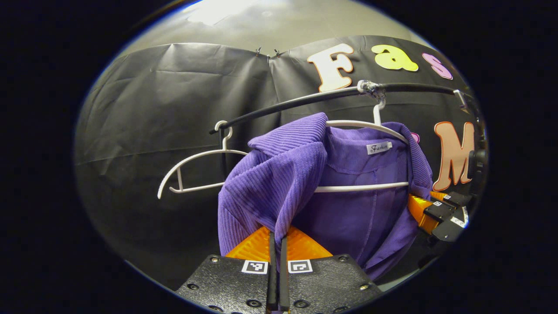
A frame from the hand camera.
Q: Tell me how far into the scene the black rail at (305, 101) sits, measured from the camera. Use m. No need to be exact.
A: 0.22
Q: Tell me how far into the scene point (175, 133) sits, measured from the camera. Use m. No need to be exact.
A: 0.36
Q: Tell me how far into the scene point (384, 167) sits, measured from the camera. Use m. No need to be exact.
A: 0.17
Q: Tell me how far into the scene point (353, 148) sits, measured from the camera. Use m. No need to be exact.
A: 0.17
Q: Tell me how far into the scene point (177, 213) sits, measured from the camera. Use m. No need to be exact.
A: 0.34
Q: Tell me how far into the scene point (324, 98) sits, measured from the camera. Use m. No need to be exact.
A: 0.20
